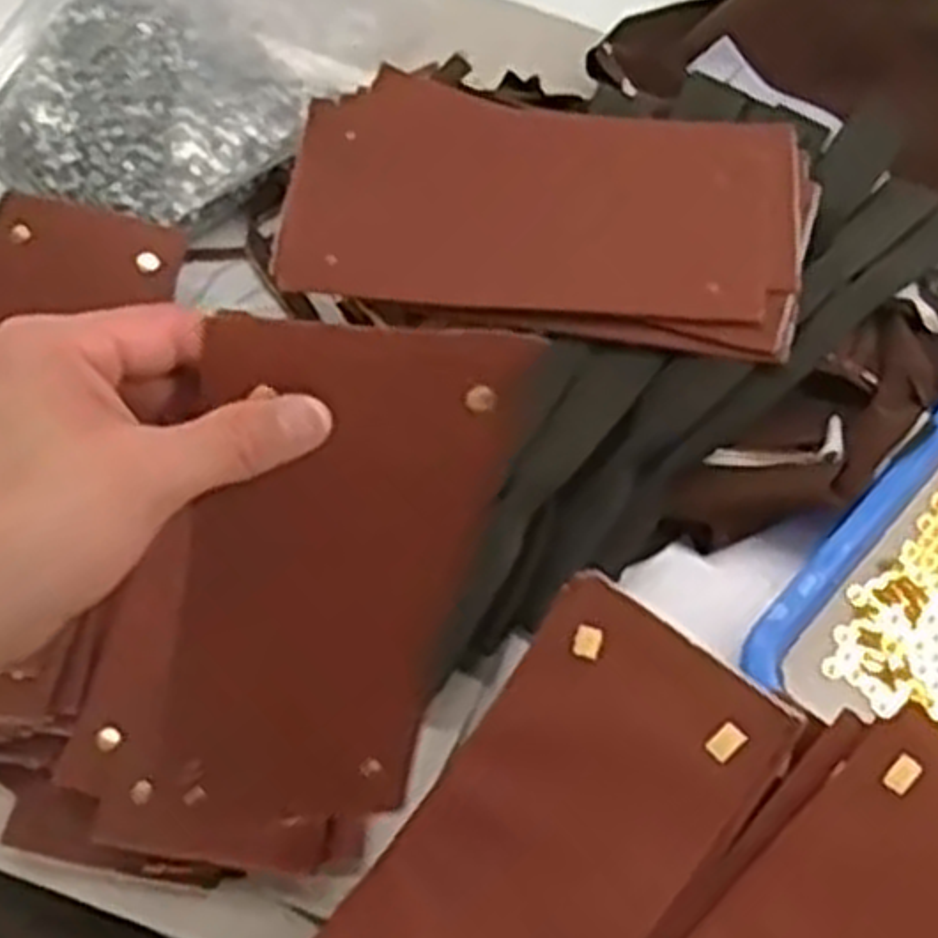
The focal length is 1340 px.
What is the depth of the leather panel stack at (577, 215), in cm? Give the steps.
Endpoints: (290, 181), (804, 252)
True size: about 28.0 cm
Size in the image = sqrt((804 - 290)^2 + (252 - 181)^2) = 519 px
Depth = focal length * true size / size in the image = 1340 * 28.0 / 519 = 72.3 cm
